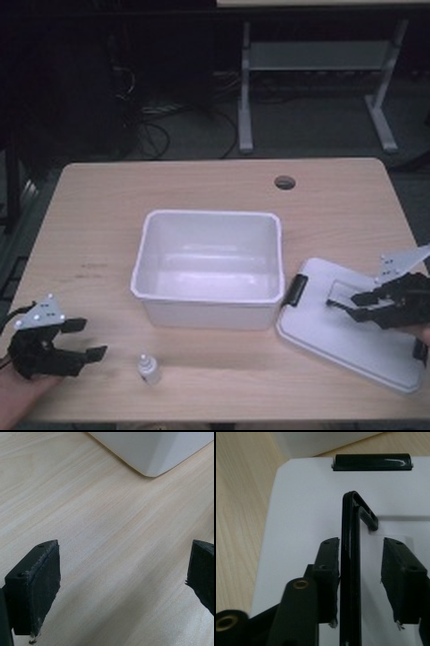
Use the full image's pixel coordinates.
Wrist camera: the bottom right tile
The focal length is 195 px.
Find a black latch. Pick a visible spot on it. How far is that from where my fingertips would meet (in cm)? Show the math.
Where the fingertips would meet: at (356, 550), depth ≈ 11.2 cm
Black latch: at (371, 461), depth ≈ 16.8 cm
Ahead = object depth − fingertip depth = 16.8 − 11.2 = 5.6 cm
Right of the fingertips ≈ 1.7 cm
Down from the fingertips ≈ -7.4 cm
Total distance = √(ahead² + right² + down²) = √(5.6² + 1.7² + (-7.4)²) = 9.4 cm
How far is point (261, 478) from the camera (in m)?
0.203
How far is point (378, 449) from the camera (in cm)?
21.3
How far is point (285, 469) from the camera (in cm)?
17.3
